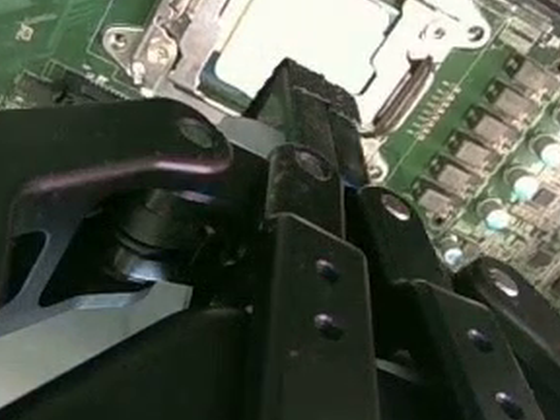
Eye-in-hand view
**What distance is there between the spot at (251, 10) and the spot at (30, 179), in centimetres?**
Straight line: 15 centimetres.

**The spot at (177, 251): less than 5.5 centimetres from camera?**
no

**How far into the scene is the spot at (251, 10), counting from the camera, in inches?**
It's roughly 9 inches from the lens.

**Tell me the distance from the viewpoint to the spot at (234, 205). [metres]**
Maybe 0.11 metres.

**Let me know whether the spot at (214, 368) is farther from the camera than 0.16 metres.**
no

